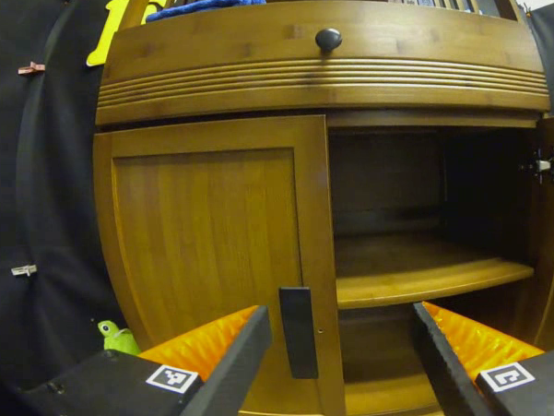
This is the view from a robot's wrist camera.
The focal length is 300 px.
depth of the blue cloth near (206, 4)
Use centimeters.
The blue cloth near (206, 4) sits about 32.0cm away.
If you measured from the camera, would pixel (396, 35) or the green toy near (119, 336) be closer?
Pixel (396, 35) is in front.
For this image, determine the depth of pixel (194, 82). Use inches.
Its depth is about 11.4in.
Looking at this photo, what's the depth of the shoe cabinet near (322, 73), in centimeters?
26.8cm or so.
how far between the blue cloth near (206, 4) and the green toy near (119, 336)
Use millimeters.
Looks like 689mm.
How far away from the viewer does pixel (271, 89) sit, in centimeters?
The depth is 27.8cm.
